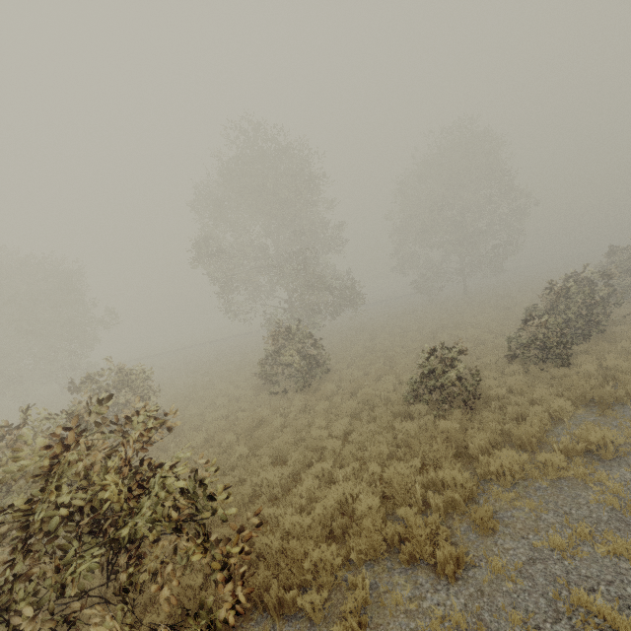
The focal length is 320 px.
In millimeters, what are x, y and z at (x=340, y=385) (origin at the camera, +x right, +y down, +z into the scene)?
(1182, 3267, 14828)

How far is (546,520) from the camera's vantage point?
5.37 metres

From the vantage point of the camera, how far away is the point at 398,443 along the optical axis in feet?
28.9

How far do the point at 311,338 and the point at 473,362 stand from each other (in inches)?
285

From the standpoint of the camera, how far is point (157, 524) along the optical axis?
12.8 feet

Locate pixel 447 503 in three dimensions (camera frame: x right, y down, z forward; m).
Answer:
(2.50, 3.57, 6.00)

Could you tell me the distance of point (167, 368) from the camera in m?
29.3

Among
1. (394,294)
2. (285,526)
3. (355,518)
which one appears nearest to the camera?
(285,526)

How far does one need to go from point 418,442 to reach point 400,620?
13.0ft

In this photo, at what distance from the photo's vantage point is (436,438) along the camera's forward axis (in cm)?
824

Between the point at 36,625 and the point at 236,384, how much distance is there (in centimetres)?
1505

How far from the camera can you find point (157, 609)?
5156mm

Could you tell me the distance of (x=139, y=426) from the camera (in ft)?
17.0

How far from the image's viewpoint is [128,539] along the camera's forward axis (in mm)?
4281

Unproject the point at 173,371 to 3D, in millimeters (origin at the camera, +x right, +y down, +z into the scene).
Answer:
(-12432, 4861, 27531)

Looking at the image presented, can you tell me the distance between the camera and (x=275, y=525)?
6.81m

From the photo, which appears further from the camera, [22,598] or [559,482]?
[559,482]

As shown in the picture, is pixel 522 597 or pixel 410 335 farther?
pixel 410 335

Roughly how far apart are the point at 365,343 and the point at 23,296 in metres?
26.3

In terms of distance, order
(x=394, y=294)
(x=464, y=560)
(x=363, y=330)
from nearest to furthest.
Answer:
(x=464, y=560)
(x=363, y=330)
(x=394, y=294)

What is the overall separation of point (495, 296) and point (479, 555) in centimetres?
3160

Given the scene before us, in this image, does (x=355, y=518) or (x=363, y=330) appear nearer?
(x=355, y=518)
